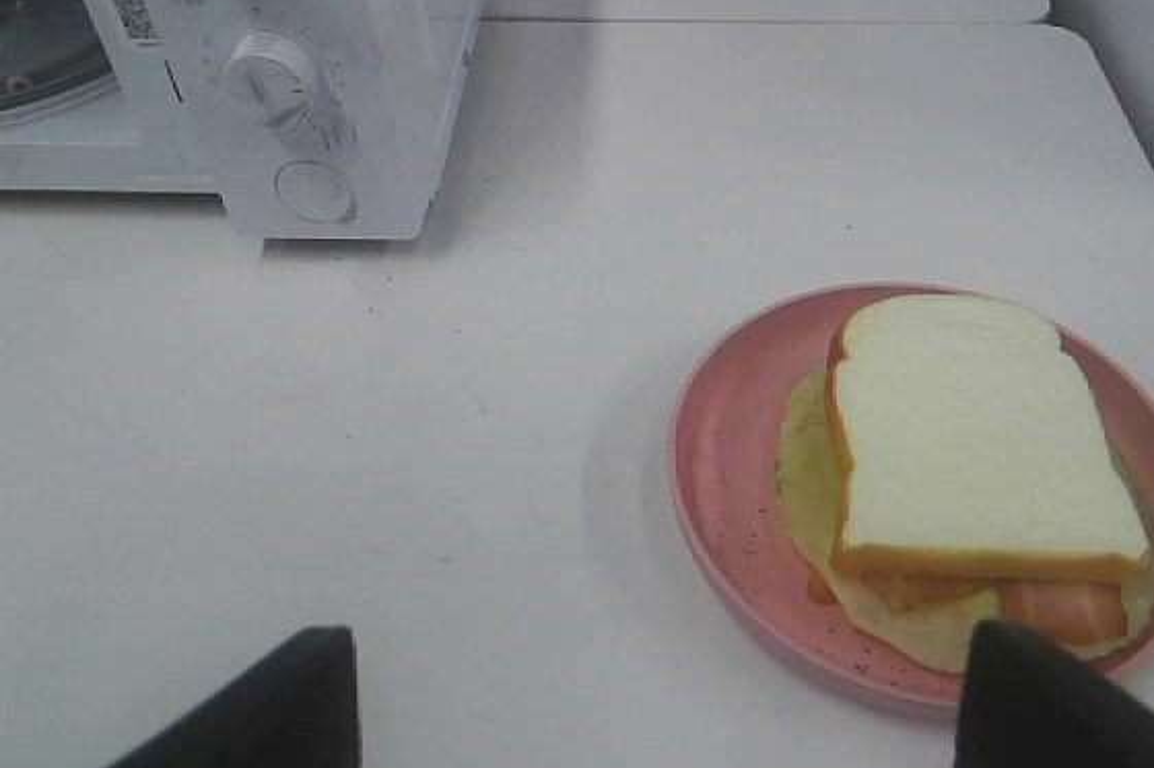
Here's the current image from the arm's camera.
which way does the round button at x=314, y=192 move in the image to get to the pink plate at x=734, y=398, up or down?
down
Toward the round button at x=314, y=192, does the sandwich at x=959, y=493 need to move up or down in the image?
up
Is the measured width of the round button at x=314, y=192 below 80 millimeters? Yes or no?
yes
